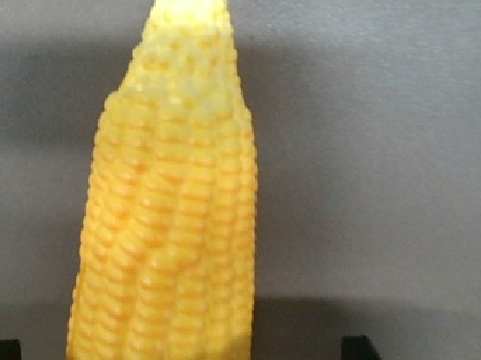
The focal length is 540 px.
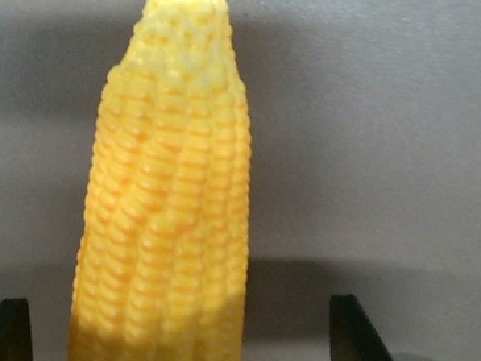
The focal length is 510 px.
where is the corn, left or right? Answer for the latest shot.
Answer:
left
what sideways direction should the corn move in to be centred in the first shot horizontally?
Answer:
right
